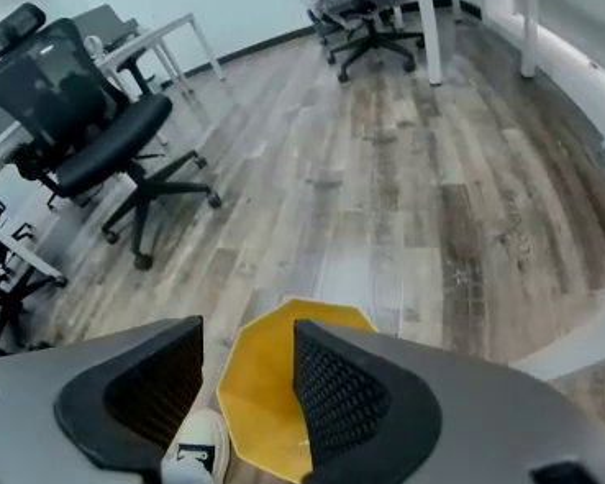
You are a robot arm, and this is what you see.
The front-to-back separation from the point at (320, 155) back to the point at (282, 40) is 127.3 cm.
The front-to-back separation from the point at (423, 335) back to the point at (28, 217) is 133.6 cm.
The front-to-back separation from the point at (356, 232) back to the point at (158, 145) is 85.7 cm.
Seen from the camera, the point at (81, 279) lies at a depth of 94.0 cm.
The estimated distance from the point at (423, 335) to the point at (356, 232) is 32.0 cm.
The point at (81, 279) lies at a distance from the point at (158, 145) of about 115.3 cm.
